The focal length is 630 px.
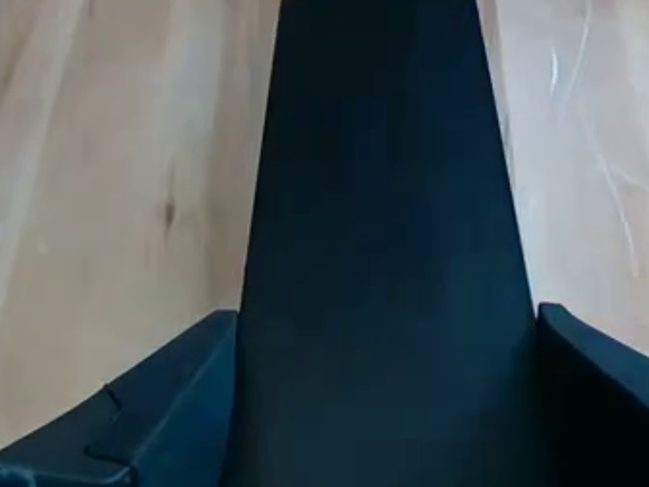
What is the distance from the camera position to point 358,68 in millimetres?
135

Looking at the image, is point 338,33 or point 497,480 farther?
point 338,33

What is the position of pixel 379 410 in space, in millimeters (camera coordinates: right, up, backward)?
(8, -24, -91)

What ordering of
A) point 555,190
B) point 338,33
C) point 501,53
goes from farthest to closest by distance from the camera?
1. point 501,53
2. point 555,190
3. point 338,33

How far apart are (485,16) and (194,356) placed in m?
0.20

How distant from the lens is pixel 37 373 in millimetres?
203

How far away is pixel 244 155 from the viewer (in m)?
0.23

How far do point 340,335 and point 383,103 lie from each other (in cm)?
5.3

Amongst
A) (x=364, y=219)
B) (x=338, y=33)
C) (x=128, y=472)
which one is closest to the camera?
(x=128, y=472)

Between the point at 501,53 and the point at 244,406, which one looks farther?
the point at 501,53

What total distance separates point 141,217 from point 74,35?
0.10 m

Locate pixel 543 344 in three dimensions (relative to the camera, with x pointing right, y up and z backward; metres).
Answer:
(0.033, -0.015, -0.094)

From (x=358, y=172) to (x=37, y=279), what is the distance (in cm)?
14.6

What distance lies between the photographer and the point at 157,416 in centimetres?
6.6

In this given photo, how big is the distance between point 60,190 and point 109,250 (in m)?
0.03

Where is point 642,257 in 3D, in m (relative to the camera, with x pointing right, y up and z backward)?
(0.097, -0.004, -0.190)

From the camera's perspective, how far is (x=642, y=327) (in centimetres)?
18.2

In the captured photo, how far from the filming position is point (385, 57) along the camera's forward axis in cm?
13.7

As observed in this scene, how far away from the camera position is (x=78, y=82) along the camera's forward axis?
251 millimetres

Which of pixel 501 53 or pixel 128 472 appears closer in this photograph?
pixel 128 472

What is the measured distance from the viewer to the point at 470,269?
105mm

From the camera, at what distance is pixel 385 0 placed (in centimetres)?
14.8
